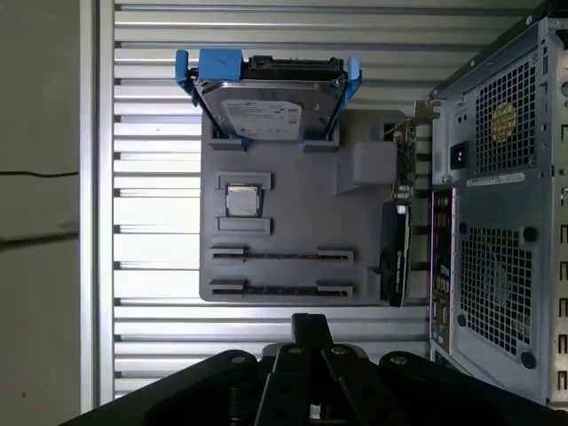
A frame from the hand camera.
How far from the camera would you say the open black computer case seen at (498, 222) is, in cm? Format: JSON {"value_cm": 26.0}
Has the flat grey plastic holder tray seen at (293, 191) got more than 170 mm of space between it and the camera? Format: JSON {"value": true}
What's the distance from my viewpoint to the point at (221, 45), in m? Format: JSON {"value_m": 0.378}
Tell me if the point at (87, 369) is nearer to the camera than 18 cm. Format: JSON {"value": false}
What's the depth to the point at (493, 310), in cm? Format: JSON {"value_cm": 26.5}
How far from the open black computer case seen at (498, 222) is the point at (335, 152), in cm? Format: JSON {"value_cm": 17.0}
